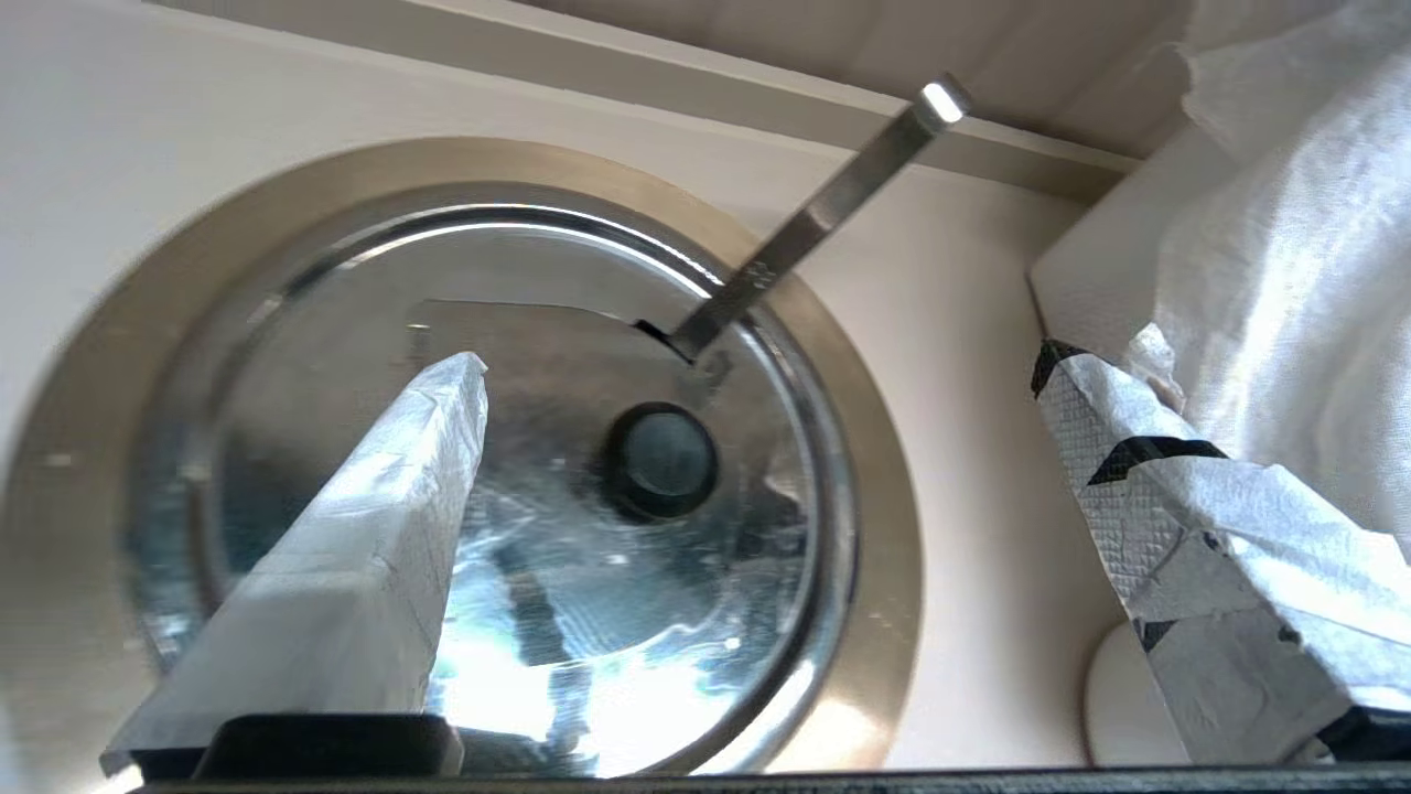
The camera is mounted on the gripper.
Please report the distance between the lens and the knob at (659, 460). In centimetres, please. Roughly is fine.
Estimated at 25 cm.
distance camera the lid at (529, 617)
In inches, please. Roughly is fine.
9 in from the camera.
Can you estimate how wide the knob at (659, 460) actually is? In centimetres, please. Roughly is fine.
That'd be about 4 cm.
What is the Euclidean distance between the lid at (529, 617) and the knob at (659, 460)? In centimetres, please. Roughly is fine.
7 cm or so.
